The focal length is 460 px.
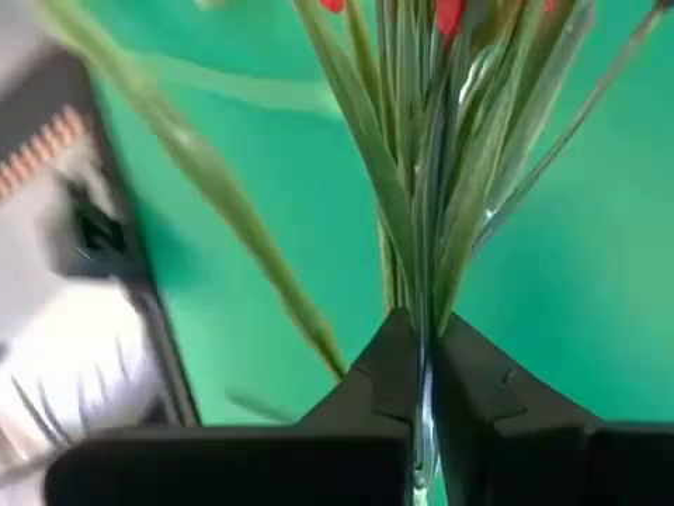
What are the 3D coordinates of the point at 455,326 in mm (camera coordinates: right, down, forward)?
(24, 15, 88)

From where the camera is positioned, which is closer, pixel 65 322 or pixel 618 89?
pixel 618 89

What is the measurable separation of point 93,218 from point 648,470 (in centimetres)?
42.9

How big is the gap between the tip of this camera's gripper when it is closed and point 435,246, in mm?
20

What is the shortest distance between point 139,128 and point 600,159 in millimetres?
376

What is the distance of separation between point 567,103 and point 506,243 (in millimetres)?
89

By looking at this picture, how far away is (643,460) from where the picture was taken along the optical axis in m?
0.03

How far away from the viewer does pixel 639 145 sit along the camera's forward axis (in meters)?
0.23

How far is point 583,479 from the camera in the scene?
40 mm

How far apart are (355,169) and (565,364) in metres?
0.18

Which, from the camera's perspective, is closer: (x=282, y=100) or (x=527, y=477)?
(x=527, y=477)

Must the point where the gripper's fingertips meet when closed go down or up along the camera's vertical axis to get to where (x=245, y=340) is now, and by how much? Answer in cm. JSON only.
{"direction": "down", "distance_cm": 4.4}

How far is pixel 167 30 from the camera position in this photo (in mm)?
439

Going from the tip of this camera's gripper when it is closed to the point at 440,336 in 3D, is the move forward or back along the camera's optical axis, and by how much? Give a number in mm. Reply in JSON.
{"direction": "back", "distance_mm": 20}

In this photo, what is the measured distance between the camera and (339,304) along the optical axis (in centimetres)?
29.7

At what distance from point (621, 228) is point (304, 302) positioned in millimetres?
196

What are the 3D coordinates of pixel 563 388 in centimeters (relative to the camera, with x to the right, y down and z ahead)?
(11.6, 6.9, 22.3)

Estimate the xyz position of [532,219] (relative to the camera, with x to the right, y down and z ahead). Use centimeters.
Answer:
(11.1, -1.9, 24.8)

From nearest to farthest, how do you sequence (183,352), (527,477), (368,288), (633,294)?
1. (527,477)
2. (633,294)
3. (368,288)
4. (183,352)

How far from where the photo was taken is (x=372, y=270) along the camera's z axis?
11.43 inches

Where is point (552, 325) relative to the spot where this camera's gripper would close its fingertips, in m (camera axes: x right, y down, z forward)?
(0.093, 0.020, 0.124)

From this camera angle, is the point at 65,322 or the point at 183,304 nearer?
the point at 183,304

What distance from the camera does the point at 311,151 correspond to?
1.095ft

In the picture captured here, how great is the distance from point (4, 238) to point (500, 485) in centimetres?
55.0

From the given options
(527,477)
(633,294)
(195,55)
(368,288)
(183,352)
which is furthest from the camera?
(195,55)

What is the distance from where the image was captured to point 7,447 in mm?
423

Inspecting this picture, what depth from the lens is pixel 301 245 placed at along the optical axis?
0.32 meters
